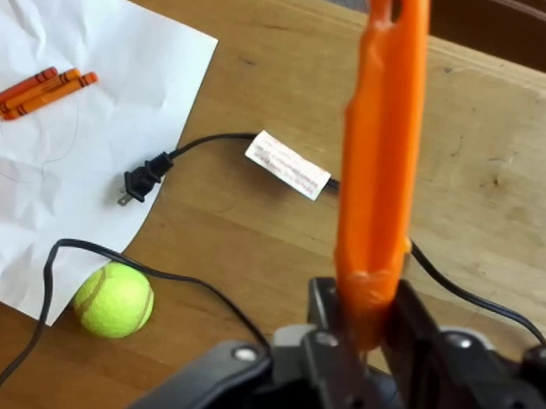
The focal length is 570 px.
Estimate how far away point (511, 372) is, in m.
0.120
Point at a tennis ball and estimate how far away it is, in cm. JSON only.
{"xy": [114, 296], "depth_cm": 44.9}
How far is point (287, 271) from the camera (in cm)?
48.8
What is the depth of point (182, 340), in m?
0.512
